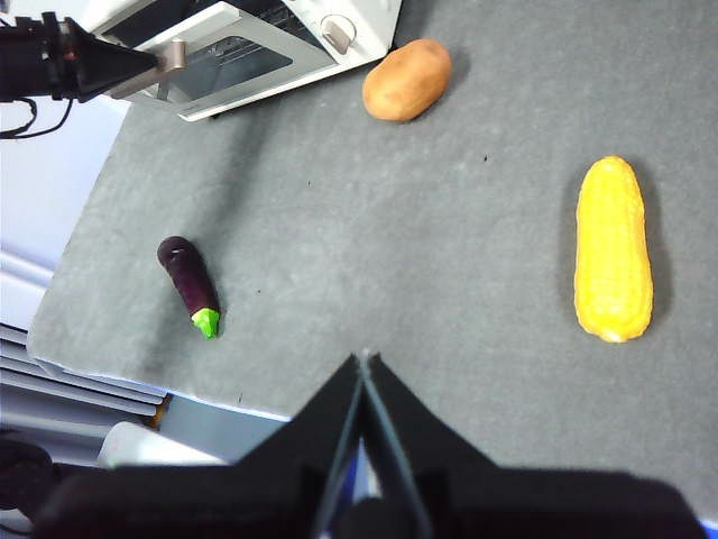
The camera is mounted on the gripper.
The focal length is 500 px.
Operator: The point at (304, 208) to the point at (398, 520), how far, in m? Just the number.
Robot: 0.502
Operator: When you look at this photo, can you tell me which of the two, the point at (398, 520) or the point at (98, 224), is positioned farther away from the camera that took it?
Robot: point at (98, 224)
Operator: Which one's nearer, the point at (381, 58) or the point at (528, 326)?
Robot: point at (528, 326)
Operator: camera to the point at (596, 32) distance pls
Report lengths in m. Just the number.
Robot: 0.438
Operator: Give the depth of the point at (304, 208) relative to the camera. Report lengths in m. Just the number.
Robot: 0.567
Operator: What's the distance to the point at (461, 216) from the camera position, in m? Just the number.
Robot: 0.444
